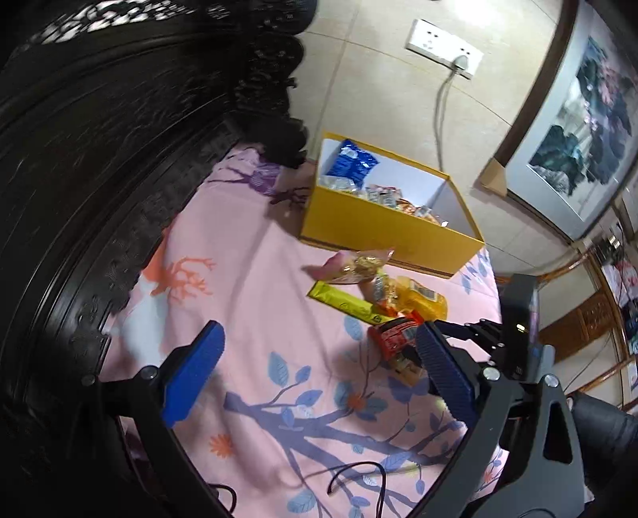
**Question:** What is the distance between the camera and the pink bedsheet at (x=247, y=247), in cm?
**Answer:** Estimated at 38.5 centimetres.

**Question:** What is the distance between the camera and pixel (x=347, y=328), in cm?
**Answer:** Estimated at 34.3 centimetres.

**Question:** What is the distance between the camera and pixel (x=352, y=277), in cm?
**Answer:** Estimated at 36.4 centimetres.

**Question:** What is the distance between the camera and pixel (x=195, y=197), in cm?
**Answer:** Estimated at 41.3 centimetres.

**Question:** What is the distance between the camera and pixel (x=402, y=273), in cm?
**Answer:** Estimated at 43.7 centimetres.

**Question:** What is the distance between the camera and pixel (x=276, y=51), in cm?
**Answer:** Estimated at 35.6 centimetres.

